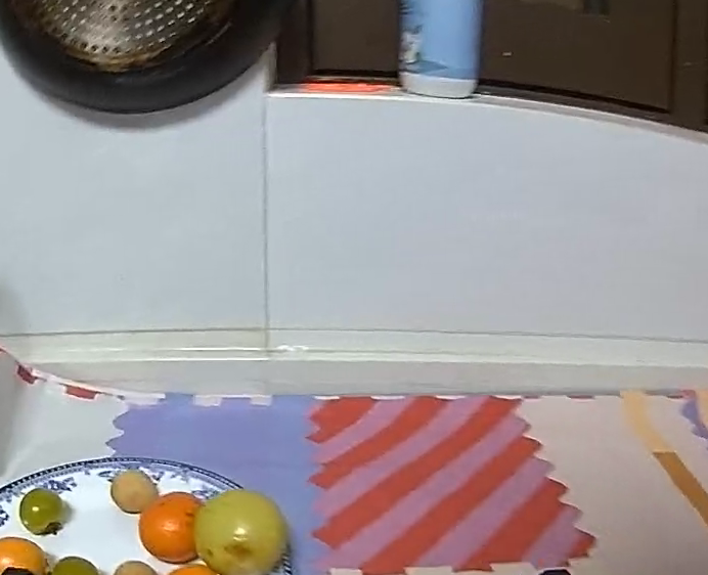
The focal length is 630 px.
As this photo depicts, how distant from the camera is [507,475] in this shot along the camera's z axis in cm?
42.9

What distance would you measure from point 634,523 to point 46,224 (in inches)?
19.24

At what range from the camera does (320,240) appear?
0.482 metres

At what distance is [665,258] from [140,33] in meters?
0.453

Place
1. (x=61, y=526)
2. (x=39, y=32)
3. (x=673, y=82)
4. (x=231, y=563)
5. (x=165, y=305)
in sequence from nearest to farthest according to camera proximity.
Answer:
(x=231, y=563) < (x=61, y=526) < (x=39, y=32) < (x=165, y=305) < (x=673, y=82)

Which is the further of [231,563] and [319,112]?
[319,112]

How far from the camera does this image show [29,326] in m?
0.479

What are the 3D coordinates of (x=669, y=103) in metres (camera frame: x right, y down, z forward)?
(0.302, -0.186, 0.534)

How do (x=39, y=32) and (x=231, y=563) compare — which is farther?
(x=39, y=32)

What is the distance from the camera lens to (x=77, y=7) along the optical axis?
0.364 m

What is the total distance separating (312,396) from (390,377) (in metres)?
0.065

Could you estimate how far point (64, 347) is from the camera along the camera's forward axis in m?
0.483

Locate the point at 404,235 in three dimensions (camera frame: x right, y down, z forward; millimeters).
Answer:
(39, -40, 486)

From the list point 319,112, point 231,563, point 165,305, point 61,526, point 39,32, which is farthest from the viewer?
point 165,305

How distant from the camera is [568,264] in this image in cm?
50.6

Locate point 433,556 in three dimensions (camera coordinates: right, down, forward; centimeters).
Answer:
(5.0, 15.7, 34.6)

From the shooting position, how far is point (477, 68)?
1.525 feet

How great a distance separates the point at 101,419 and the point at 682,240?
20.39 inches

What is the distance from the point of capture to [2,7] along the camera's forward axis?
14.29 inches

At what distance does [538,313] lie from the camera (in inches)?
20.42

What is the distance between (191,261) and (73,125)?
0.466ft

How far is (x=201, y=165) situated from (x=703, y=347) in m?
0.479

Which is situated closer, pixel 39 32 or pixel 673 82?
pixel 39 32
